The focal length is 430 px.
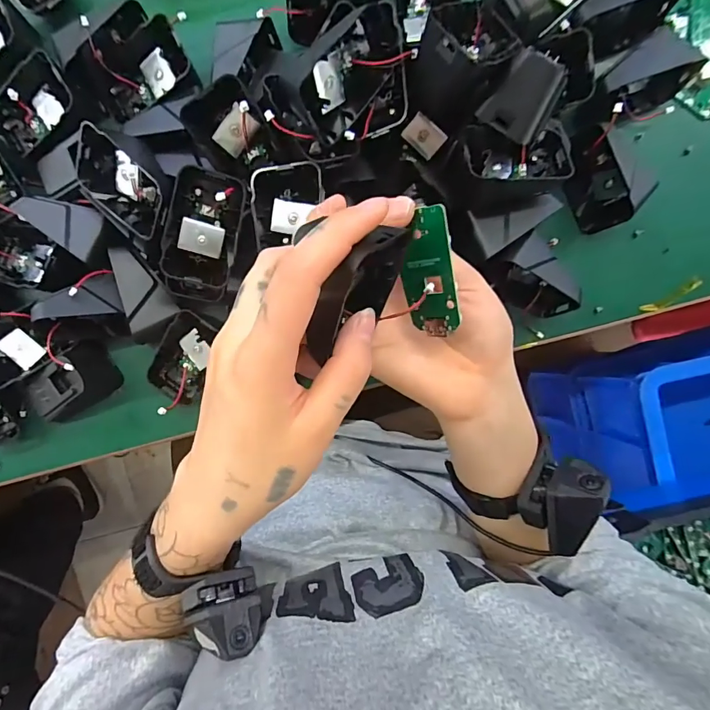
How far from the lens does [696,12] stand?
348 millimetres

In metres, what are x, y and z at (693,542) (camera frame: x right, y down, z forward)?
(0.326, 0.184, 0.451)

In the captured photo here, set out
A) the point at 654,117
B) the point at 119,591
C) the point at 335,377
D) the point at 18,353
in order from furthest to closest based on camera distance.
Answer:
the point at 654,117, the point at 18,353, the point at 119,591, the point at 335,377

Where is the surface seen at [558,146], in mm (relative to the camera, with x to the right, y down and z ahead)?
(131, -136, 306)

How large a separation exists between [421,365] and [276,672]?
0.171 metres

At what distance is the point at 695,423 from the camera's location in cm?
64.3

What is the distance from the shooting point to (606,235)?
35.8 cm

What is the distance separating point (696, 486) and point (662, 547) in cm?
25.5

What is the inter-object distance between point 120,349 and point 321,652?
0.255 meters

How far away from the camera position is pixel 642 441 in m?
0.507

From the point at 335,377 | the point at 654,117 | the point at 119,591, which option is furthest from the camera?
the point at 654,117

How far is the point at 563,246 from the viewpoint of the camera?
1.177 feet

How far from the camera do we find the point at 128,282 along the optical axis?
287 mm

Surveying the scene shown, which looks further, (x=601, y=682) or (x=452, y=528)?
(x=452, y=528)

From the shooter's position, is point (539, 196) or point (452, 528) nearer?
point (539, 196)

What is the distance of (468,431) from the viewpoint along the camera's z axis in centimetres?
26.2

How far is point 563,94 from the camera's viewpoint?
0.320 metres

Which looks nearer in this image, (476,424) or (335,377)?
(335,377)

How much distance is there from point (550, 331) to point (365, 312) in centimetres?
21.3

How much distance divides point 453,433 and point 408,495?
0.466 ft

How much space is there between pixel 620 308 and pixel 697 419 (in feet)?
1.320

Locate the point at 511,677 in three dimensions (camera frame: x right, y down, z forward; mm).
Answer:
(68, 144, 195)

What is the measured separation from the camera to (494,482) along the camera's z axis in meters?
0.288
